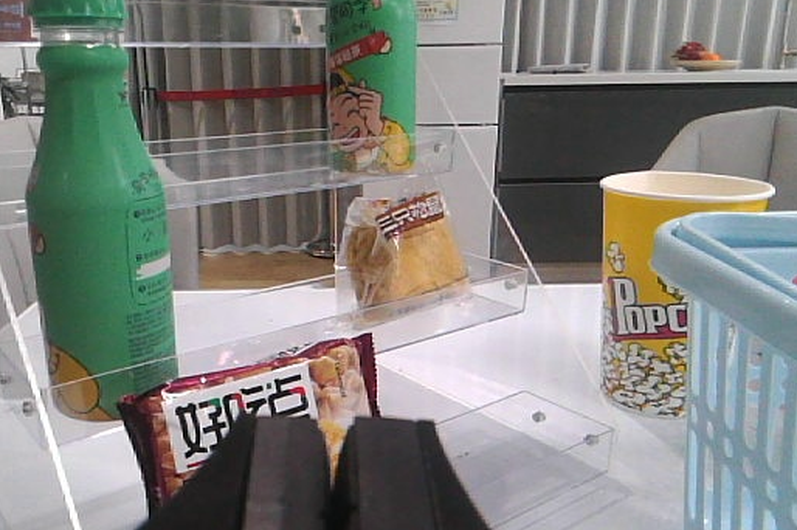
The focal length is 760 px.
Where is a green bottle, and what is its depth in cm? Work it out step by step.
Pixel: (95, 200)
Edge pixels: (28, 208), (162, 194)
Apparent size = √((162 - 28)² + (208 - 194)²) = 135 px
Physical size ≈ 6.1 cm
Distance from the camera = focal length · physical size / apparent size = 760 · 6.1 / 135 = 34.3 cm
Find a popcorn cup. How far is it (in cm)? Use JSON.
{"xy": [642, 340], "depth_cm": 58.6}
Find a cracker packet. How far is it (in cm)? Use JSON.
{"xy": [177, 422], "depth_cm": 35.0}
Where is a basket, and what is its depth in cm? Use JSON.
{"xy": [754, 271], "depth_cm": 31.6}
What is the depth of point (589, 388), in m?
0.656
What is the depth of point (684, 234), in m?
0.381
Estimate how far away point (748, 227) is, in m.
0.421
